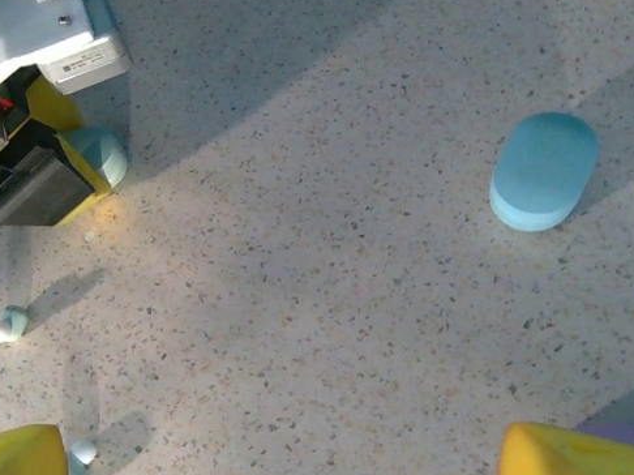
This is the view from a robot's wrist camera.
If one arm comes in from the left edge of the photo and another from the right, which arm is farther from the earbud at pixel [8, 324], right or left?
Answer: right
With col = int(2 * x / width), which index would the blue case at pixel [545, 168] get, column 1 or column 0?
Answer: column 1
To remove the earbud at pixel [8, 324] from the shot by discarding one half, left or right, which half goes?
Answer: left
